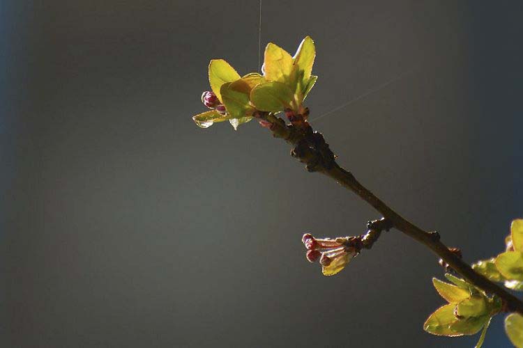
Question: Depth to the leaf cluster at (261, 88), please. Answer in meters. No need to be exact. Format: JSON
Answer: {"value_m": 0.27}

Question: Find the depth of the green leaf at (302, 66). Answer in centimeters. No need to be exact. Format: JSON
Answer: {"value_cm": 28}

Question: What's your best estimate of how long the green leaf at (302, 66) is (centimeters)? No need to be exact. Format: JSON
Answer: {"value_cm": 2}

